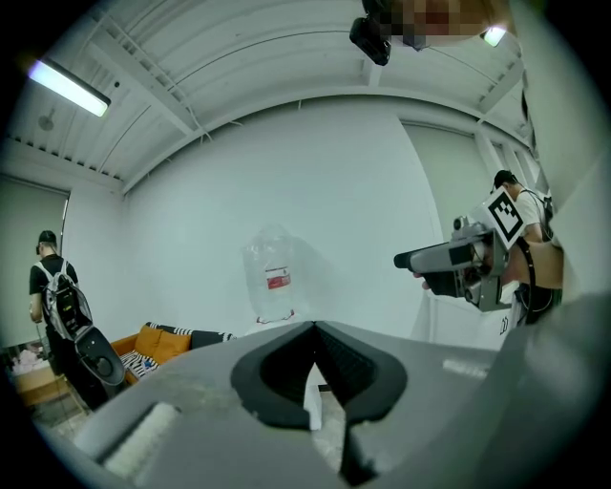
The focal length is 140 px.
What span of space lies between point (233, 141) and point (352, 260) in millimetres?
1649

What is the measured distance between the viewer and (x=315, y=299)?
1024mm

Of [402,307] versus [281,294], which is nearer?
[281,294]

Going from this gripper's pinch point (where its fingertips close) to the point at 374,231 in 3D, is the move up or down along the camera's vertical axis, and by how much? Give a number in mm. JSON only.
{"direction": "up", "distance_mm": 167}

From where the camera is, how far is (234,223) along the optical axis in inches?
45.02

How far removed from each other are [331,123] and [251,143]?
0.794 m

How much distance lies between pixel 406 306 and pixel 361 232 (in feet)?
2.215

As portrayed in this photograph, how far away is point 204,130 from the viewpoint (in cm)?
113.0

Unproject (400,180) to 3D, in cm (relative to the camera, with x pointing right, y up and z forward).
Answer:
(75.6, 55.3, 100.9)

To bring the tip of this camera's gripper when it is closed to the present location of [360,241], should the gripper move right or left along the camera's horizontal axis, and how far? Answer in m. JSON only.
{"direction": "right", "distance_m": 0.369}

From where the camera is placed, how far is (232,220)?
1149 millimetres

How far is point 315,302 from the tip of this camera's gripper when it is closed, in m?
0.980

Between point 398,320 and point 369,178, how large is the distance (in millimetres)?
1144

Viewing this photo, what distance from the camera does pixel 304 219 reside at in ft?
3.518

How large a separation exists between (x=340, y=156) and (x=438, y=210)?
3.276 feet

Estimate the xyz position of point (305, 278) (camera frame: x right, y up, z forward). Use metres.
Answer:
(-0.020, -0.232, 1.042)

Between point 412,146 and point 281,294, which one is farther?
point 412,146

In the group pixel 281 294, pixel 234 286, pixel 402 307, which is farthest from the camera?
pixel 234 286

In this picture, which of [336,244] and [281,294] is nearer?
[281,294]

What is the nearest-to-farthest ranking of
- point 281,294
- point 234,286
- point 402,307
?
1. point 281,294
2. point 402,307
3. point 234,286

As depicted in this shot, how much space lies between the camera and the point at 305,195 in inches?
42.70

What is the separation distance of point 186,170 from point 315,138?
151.4 cm

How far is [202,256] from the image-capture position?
3.839 ft

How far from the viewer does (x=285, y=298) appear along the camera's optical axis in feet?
2.574

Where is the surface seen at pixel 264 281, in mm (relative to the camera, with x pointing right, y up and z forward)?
(-224, -177, 711)

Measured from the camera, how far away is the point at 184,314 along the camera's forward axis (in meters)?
1.165

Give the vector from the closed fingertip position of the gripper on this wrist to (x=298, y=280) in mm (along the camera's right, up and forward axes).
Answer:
(-84, -195, 939)
